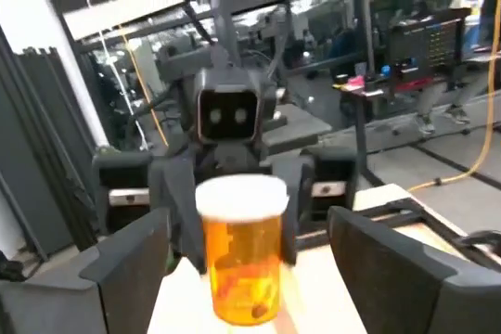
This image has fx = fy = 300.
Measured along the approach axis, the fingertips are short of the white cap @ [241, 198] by 0.036 metres.
